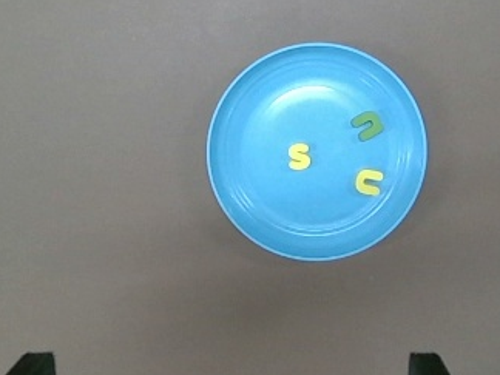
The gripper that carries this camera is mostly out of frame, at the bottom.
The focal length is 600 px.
(1) left or right of the jaws: the blue plate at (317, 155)
Solution: right
(2) In the eye-in-hand camera, how far vertically is the blue plate from the gripper's approach line?
Solution: 1.4 cm up
(3) How far must the jaws travel forward to reach the level of the blue plate?
Solution: approx. 39.2 cm
